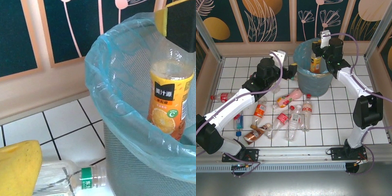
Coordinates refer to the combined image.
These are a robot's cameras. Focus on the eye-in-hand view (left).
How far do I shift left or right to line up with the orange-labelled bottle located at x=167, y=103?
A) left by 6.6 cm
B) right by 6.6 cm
B

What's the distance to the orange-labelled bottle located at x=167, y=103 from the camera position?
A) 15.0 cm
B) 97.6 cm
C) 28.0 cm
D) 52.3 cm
C

